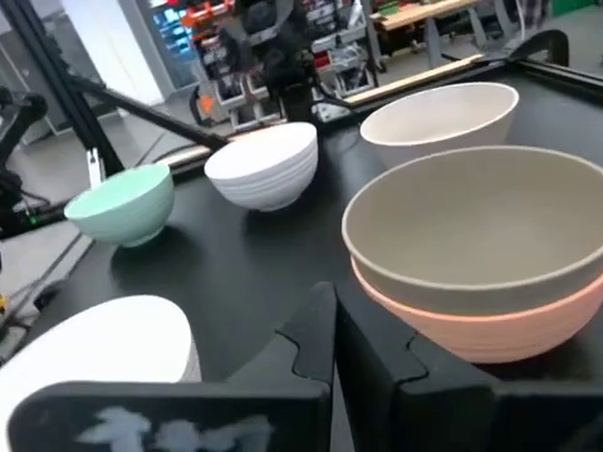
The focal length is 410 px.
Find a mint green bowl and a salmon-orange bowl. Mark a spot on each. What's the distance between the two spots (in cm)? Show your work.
Mint green bowl: at (118, 212), depth ~ 50.1 cm
Salmon-orange bowl: at (493, 339), depth ~ 19.8 cm
Offset in the image plane ~ 31.9 cm
Depth offset = 50.1 - 19.8 = 30.3 cm
Straight-line distance = sqrt(offset in the image plane**2 + depth offset**2) = sqrt(31.9**2 + 30.3**2) = 44.0 cm
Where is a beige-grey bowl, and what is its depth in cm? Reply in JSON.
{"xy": [484, 227], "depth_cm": 29.3}
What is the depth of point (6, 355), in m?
0.428
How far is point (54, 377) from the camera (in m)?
0.292
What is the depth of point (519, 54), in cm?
66.1
